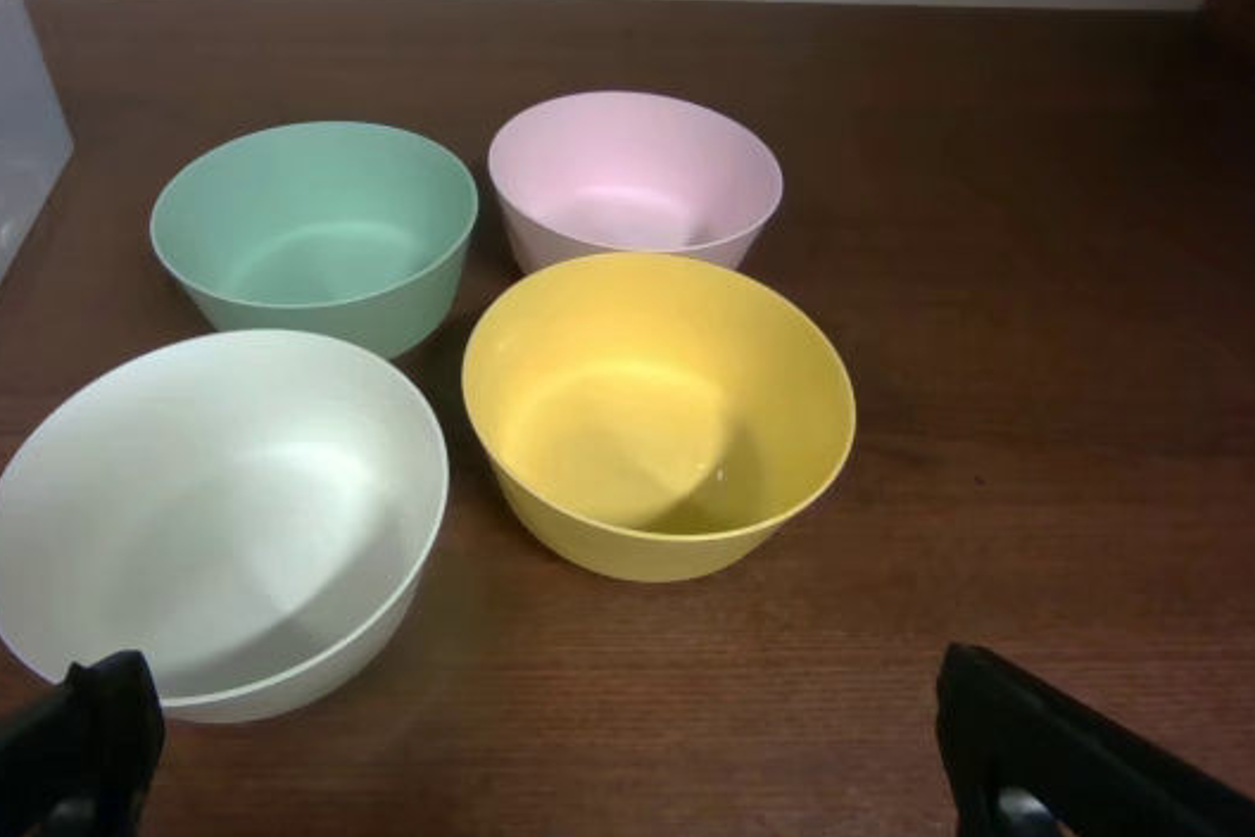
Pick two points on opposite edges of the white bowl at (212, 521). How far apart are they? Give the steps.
Physical span ≈ 11.4 cm
Opposite edges: (15, 458), (416, 575)
Span in pixels = √((416 - 15)² + (575 - 458)²) = 418 px
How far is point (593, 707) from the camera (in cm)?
21.7
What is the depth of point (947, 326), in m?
0.331
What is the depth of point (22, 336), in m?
0.306
